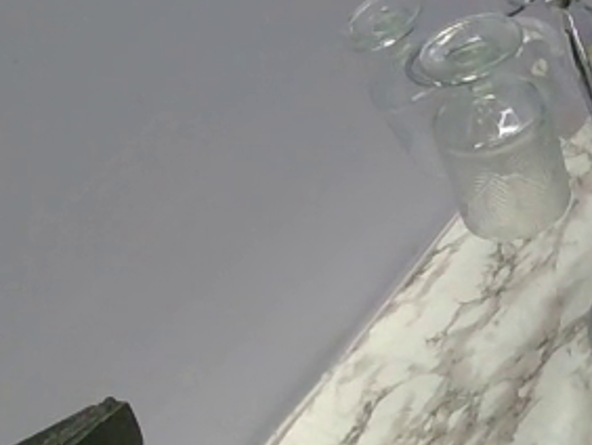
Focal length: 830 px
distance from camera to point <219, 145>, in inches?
~30 in
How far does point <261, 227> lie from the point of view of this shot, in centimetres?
~79 cm
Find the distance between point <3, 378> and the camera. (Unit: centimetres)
~66 cm
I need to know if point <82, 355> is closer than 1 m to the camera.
Yes
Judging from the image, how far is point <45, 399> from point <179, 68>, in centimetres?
~29 cm
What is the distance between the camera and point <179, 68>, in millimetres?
~720 mm
